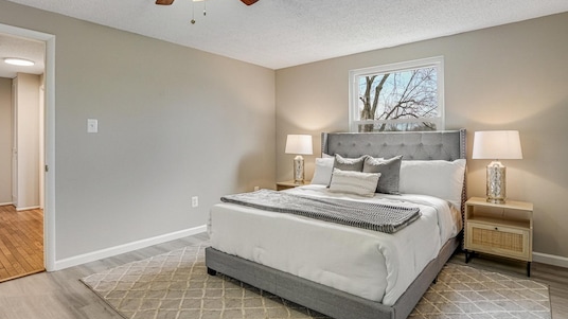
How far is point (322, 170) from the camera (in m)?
4.062
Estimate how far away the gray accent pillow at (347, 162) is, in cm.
368.6
